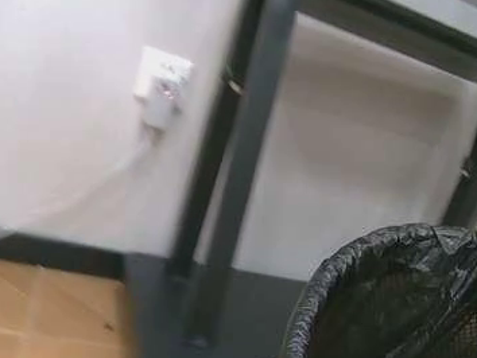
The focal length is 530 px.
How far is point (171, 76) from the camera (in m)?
0.90
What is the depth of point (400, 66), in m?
1.01
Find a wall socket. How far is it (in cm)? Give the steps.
Position in the image: (161, 65)
Edge pixels: (139, 71), (187, 83)
Size in the image = √((187 − 139)² + (83 − 71)²) = 49 px
Physical size ≈ 8.3 cm
Depth = focal length × physical size / size in the image = 530 × 8.3 / 49 = 89.8 cm
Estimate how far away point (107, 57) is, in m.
0.88
